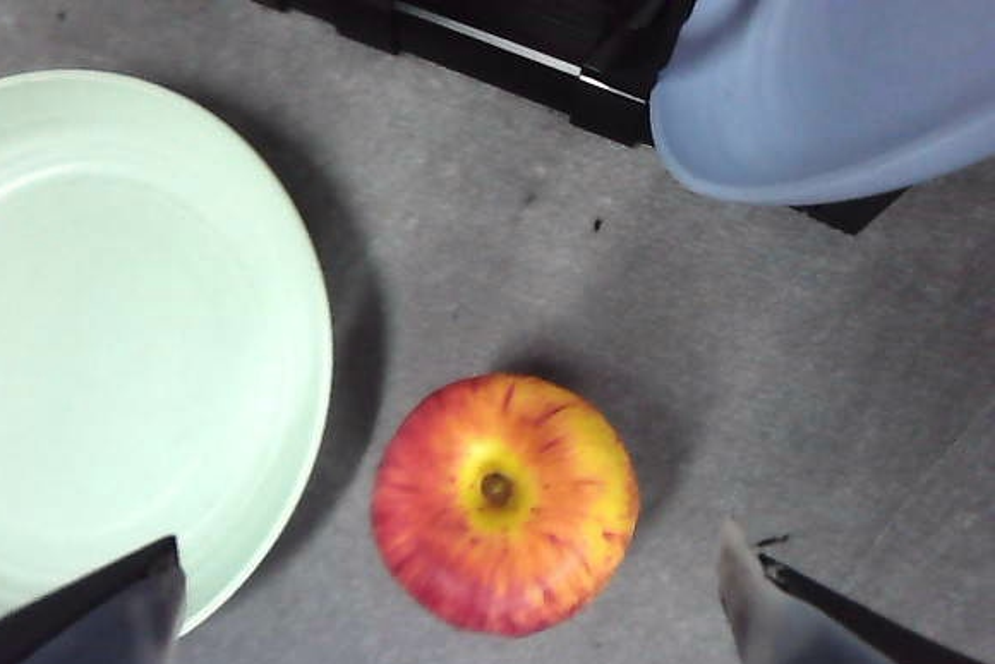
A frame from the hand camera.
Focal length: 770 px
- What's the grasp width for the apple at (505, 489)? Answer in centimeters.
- ~6.5 centimeters
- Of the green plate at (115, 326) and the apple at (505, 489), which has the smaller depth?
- the apple
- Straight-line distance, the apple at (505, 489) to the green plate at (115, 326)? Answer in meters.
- ~0.163 meters
